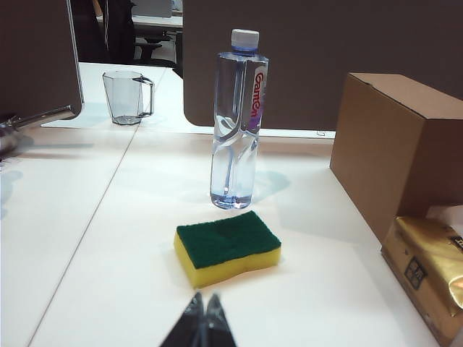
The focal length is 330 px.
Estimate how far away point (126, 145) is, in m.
0.644
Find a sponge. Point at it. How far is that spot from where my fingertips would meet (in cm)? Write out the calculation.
Where the fingertips would meet: at (205, 305), depth ≈ 9.5 cm
Sponge: at (219, 249), depth ≈ 35.3 cm
Forward = object depth − fingertip depth = 35.3 − 9.5 = 25.8 cm
Right of the fingertips ≈ -1.0 cm
Down from the fingertips ≈ 4.3 cm
Straight-line distance = √(forward² + right² + down²) = √(25.8² + (-1.0)² + 4.3²) = 26.2 cm
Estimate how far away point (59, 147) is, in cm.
61.1
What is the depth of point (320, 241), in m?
0.424
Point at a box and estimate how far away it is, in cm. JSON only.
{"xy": [398, 157], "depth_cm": 38.5}
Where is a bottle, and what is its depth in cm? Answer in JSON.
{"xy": [241, 68], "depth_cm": 38.0}
